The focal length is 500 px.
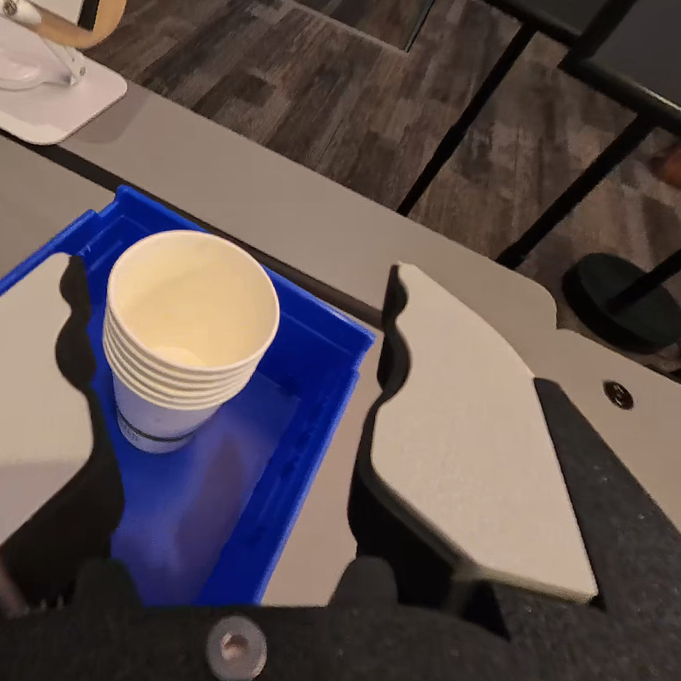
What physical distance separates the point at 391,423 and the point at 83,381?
60 mm

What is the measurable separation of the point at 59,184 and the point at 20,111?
0.362 feet

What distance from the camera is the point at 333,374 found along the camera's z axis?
1.248 ft

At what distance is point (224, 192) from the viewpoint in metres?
0.515

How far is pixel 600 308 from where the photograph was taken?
1.814 m

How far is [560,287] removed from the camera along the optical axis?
195.1cm

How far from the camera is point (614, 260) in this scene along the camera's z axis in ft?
6.562

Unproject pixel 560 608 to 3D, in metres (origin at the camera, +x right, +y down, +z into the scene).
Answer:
(0.023, 0.029, 0.066)

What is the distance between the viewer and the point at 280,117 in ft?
6.165

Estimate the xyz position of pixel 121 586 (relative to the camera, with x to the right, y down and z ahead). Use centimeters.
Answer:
(-2.5, 2.7, 5.5)

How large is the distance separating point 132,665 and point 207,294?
25.4 centimetres

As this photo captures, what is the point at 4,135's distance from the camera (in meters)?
0.435

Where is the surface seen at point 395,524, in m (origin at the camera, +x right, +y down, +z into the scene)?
(0.006, 0.024, 0.073)

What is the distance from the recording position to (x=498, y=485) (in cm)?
7.7

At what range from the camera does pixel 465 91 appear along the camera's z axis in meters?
2.576
